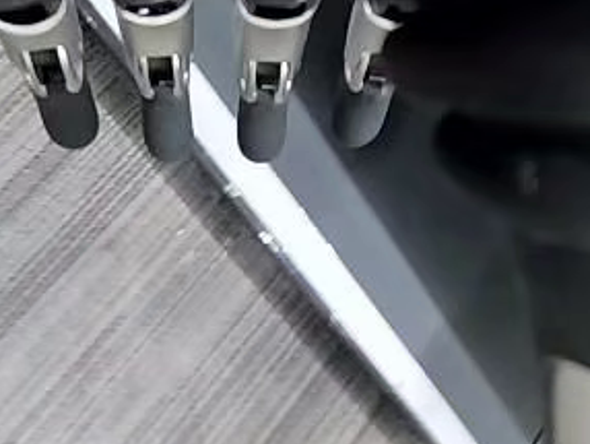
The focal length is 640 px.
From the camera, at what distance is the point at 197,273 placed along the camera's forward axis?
2.249 ft

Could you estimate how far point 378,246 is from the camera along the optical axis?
62.8cm

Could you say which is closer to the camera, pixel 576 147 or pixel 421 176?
pixel 576 147

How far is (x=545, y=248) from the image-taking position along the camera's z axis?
0.204ft

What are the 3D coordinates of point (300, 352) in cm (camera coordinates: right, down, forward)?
(0.6, 15.7, 76.6)

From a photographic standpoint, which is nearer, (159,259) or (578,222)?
(578,222)

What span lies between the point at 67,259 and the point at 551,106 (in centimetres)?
60.8

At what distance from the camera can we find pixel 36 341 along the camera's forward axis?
59.8 cm

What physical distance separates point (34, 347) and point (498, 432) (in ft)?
1.75

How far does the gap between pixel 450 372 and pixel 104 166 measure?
1.391 feet

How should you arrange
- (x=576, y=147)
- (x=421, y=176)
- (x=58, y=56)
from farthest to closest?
(x=421, y=176), (x=58, y=56), (x=576, y=147)

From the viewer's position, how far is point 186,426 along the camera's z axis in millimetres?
686

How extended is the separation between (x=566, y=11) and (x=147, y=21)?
116 mm

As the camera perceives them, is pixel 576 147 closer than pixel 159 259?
Yes

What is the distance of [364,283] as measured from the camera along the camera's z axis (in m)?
0.62

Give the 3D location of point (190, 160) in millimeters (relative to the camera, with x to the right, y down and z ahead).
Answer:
(-109, -63, 676)

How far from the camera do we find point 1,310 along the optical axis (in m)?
0.58

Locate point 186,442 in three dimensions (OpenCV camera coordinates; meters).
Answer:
(-0.120, 0.245, 0.687)

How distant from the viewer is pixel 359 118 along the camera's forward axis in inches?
6.49

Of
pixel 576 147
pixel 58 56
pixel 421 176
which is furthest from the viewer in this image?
pixel 421 176

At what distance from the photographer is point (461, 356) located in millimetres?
709

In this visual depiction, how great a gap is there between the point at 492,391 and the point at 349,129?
64.9 centimetres

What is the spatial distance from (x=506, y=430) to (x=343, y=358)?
0.21 m
